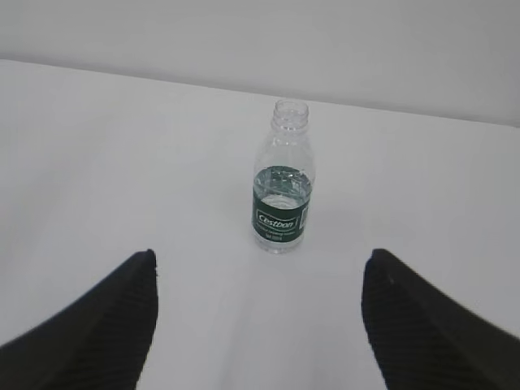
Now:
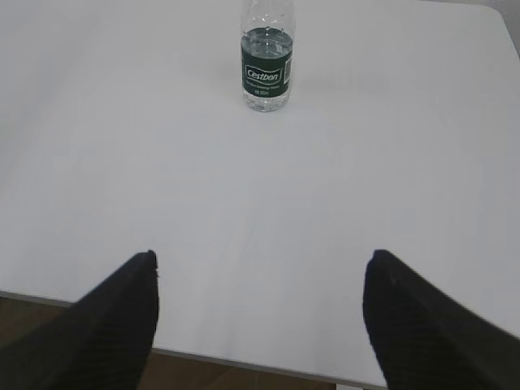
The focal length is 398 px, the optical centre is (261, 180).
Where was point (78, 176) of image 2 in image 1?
hidden
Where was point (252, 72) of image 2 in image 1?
[264, 218]
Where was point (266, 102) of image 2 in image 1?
[278, 246]
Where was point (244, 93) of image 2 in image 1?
[254, 232]
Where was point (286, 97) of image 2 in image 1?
[299, 241]
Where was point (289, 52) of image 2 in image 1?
[306, 202]
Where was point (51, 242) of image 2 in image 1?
out of view
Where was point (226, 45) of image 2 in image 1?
[237, 165]
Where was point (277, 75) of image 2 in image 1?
[292, 223]
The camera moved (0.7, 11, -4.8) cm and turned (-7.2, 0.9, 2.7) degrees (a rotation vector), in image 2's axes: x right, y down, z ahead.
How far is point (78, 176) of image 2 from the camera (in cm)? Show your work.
Same point in image 1: hidden, so can't triangulate
Depth ≈ 42.4 cm
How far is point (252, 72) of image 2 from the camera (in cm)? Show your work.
Same point in image 1: (264, 218)
Lens distortion: small
With the camera's turn undone = (264, 218) rotated by (7.2, -0.9, -2.7) degrees = (258, 168)
Shift in y = 168 - 72 = 96 px
Pixels from centre = 168 - 180 = -12 px
Depth = (focal length × move down - pixels from centre × move ahead) / shift = (398 × 11 - (-12) × (-4.8)) / 96 = (4378 - 57.6) / 96 = 4320.4 / 96 = 45.0 cm
